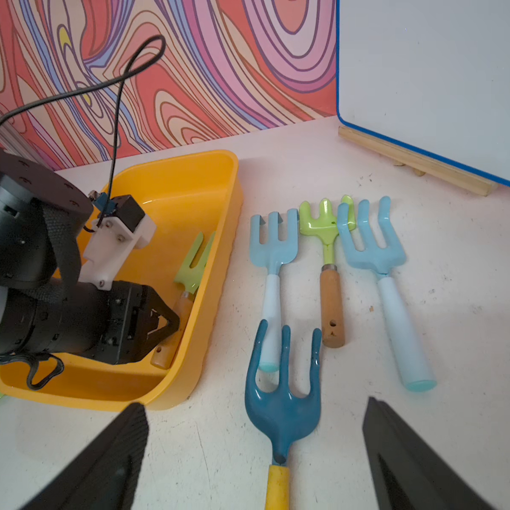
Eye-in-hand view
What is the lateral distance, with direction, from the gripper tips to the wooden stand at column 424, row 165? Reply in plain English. Estimate: 0.201 m to the right.
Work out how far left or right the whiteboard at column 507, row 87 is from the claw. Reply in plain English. Best guess: 0.223 m to the right.
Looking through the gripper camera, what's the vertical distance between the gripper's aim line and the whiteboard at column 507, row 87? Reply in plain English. Offset is 0.098 m up.
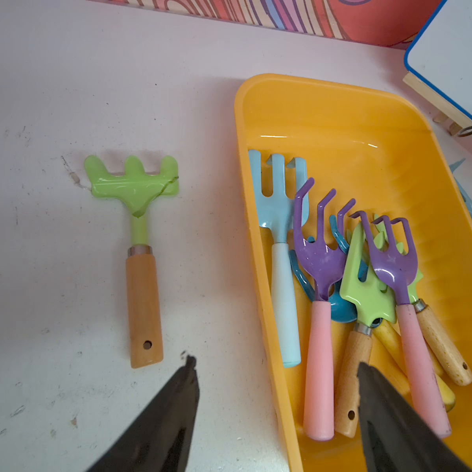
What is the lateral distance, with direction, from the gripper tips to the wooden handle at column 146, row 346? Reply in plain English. Estimate: 0.097 m to the left.
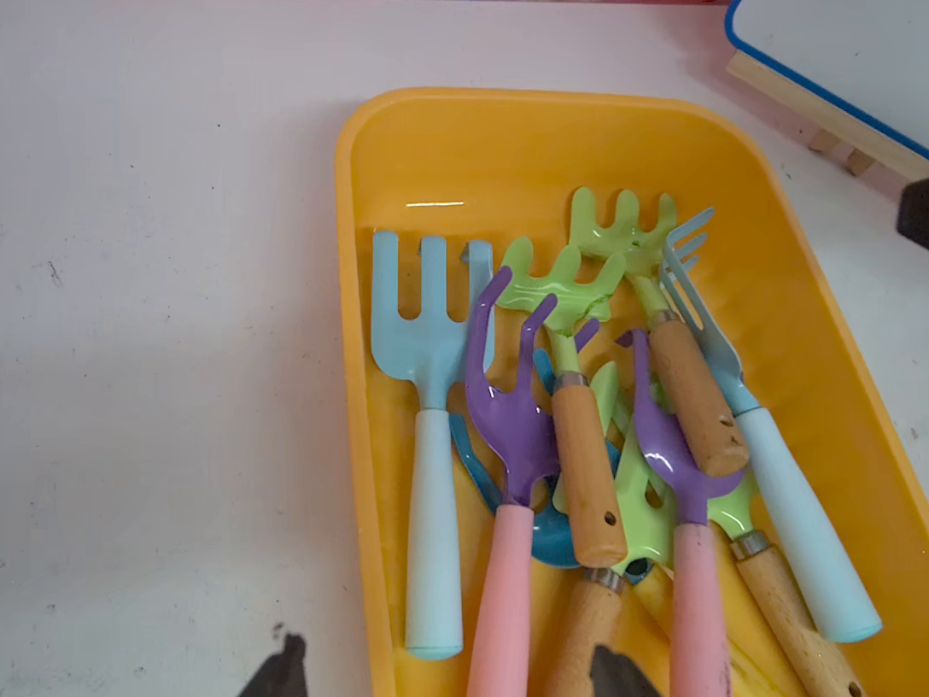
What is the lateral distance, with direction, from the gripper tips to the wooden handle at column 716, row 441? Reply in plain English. Estimate: 0.130 m to the right.
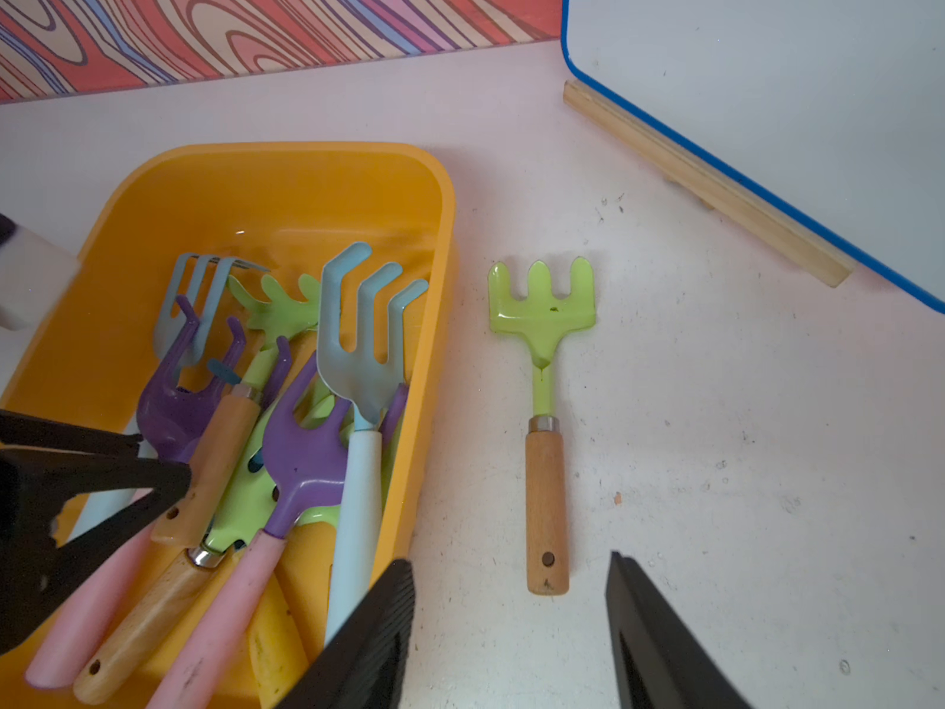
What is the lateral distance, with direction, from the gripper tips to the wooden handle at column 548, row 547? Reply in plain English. Estimate: 0.016 m to the right.
